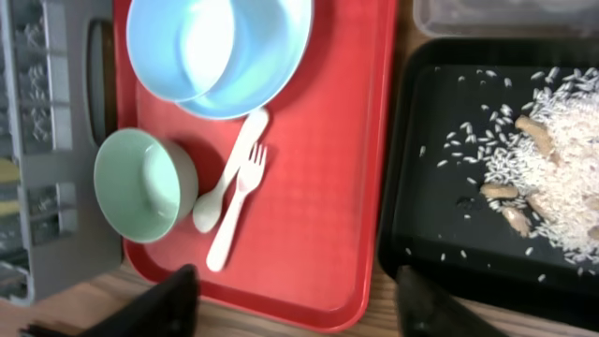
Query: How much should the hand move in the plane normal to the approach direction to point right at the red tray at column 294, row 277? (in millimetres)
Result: 3 mm left, 162 mm down
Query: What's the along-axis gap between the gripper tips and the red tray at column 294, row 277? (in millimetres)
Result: around 165 mm
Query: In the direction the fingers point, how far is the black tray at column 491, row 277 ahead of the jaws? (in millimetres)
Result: around 118 mm
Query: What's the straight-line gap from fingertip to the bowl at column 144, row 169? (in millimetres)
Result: around 325 mm
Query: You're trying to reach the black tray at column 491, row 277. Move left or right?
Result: right
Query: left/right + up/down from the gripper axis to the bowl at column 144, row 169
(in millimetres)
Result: 184 mm left, 82 mm down
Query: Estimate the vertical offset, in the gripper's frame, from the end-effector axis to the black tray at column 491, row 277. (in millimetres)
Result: 115 mm down
